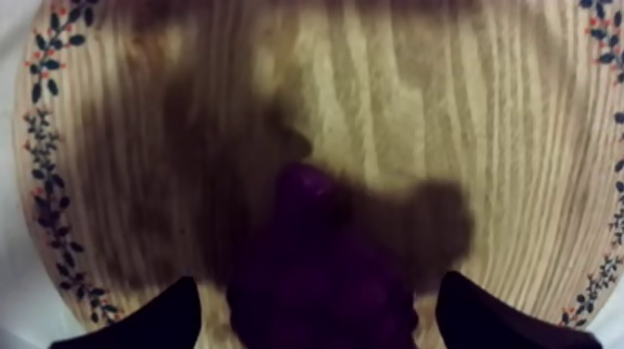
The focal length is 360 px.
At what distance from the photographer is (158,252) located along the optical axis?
0.530 feet

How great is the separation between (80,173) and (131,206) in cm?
3.1

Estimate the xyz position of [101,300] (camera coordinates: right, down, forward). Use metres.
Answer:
(-0.120, 0.070, 0.172)

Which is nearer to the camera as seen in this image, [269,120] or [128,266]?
[269,120]

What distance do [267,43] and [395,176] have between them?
2.90 inches

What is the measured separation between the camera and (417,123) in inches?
5.43

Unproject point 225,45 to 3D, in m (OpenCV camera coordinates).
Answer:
(-0.033, -0.050, 0.128)

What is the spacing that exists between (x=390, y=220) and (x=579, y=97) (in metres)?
0.109

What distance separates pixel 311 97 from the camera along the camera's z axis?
13.5cm

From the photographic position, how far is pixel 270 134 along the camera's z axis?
0.461 ft

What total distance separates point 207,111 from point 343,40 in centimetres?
5.9

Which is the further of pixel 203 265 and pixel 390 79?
pixel 203 265

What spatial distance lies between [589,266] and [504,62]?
0.451 ft

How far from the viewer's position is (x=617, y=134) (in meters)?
0.134

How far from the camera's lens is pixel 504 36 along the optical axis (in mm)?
123

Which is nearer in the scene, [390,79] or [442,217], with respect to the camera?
[390,79]

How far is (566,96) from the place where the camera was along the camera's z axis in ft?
0.426

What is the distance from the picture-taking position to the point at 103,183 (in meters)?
0.148

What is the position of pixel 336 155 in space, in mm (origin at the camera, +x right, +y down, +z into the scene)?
(10, -9, 143)

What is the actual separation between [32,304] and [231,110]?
20.6 centimetres

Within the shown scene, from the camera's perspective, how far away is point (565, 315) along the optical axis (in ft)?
0.568
